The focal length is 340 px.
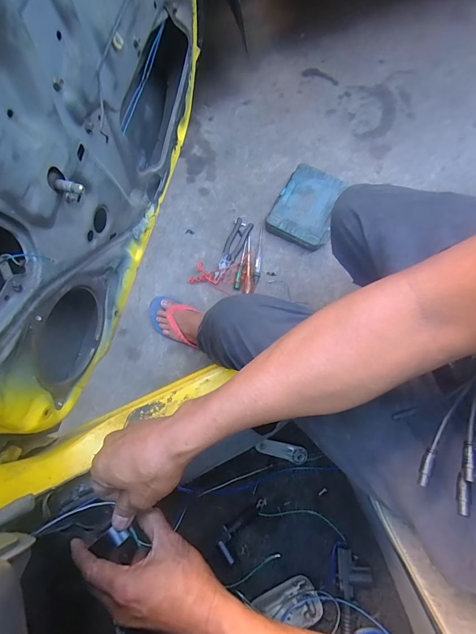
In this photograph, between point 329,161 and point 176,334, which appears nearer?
point 176,334

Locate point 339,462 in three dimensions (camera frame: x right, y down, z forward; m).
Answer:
(0.118, 0.169, 0.391)

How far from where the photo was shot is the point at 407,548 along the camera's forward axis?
40.6 cm

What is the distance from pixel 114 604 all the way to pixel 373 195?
63.8 cm

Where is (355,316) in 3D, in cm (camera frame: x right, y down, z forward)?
(9.0, -0.1, 25.9)

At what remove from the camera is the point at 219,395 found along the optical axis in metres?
0.308

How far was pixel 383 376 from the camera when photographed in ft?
0.853

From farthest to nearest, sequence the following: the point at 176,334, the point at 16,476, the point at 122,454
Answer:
the point at 176,334 > the point at 16,476 > the point at 122,454

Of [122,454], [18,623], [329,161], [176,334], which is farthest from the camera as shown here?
[329,161]

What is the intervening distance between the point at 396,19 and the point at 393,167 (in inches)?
21.24

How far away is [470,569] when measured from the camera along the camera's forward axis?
310 mm

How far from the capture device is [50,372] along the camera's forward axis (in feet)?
1.979

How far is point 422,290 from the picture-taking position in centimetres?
23.8

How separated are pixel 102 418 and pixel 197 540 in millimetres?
284

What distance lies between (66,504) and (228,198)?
0.888 metres

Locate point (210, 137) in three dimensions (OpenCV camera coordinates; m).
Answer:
(-0.091, -0.595, 1.109)

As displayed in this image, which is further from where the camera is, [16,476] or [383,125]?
[383,125]

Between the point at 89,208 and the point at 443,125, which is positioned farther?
the point at 443,125

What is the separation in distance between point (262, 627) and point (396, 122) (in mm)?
1351

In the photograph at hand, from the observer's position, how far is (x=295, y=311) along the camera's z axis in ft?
1.449

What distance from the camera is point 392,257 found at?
482 millimetres

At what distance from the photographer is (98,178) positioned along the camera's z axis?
1.606 feet

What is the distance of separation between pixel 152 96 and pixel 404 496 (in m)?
0.852
